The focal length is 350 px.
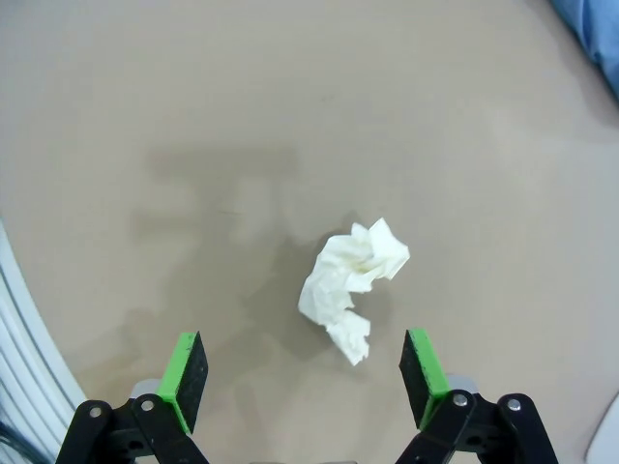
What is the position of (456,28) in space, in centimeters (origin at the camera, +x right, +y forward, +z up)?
(10.4, 20.1, 15.0)

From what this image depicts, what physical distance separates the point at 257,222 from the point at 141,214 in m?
0.064

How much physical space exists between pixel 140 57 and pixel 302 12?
99 millimetres

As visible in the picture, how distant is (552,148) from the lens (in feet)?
0.743

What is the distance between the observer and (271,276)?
191mm

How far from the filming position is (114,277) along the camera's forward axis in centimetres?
17.3

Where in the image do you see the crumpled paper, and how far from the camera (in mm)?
(350,277), 165 mm

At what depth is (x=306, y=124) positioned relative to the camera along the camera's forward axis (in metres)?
0.187

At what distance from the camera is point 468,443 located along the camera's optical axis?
85 mm

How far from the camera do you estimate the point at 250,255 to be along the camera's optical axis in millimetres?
188

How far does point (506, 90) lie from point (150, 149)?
0.792ft

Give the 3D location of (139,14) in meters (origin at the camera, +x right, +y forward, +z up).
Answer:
(-0.101, 0.161, 0.135)

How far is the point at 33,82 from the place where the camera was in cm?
15.0

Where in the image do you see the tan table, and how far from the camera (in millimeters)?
(146, 97), 168 millimeters

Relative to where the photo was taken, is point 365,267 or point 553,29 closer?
point 365,267

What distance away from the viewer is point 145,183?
0.173 m

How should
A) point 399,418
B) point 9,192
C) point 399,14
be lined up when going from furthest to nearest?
point 399,418 > point 399,14 > point 9,192

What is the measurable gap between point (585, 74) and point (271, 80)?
300mm

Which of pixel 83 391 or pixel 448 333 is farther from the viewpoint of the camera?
pixel 448 333
